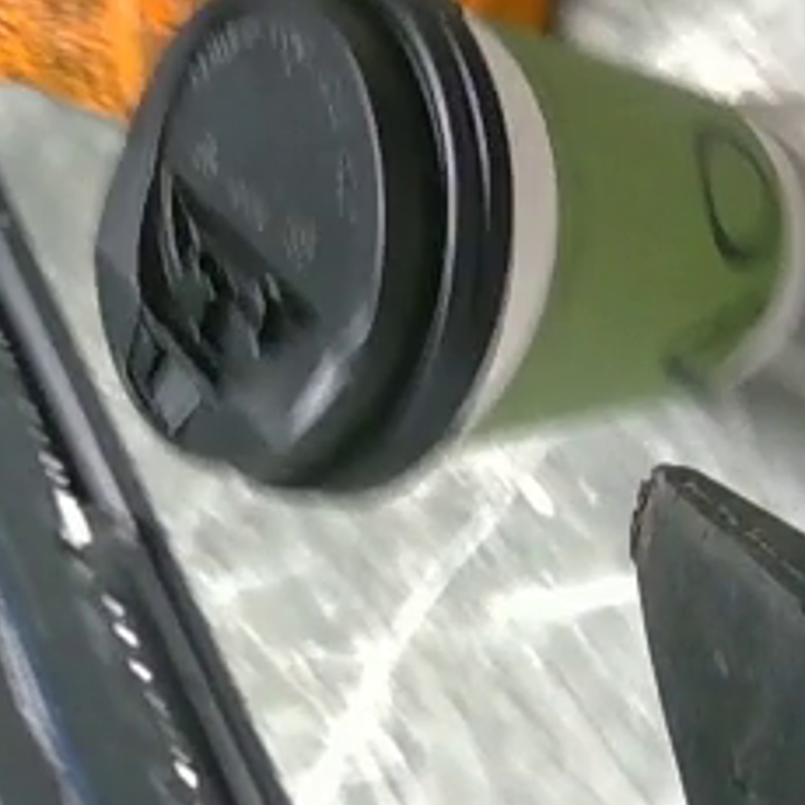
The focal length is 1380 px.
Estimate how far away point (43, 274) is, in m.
0.51
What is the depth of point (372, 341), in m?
0.19
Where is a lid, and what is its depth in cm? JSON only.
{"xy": [302, 243], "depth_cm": 20.6}
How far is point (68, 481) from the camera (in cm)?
49.7
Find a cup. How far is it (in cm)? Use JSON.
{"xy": [400, 225], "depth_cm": 18.8}
